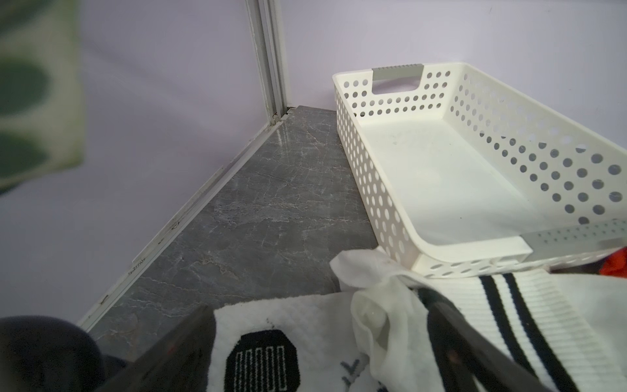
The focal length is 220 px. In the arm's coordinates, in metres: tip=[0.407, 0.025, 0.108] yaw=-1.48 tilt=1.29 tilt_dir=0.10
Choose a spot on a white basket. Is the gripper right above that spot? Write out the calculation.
White basket: pixel (493, 188)
Where the gripper would land: (319, 368)
Error right in the image ≈ 0.214 m
Error up in the image ≈ 0.165 m
Image right, in the arm's axes = (cos(yaw), sin(yaw)) = (cos(-1.48), sin(-1.48)) = (0.091, -0.996)
Image up, in the arm's axes = (-sin(yaw), cos(yaw)) = (0.996, 0.091)
Move = error right × image right + error up × image up = 0.214 × (0.091, -0.996) + 0.165 × (0.996, 0.091) = (0.184, -0.198) m
New position = tip + move = (0.407, 0.025) + (0.184, -0.198) = (0.591, -0.173) m
Distance to move = √(0.184² + (-0.198)²) = 0.270 m
Lined up (within 0.02 m)? 0.270 ≥ 0.02, so no
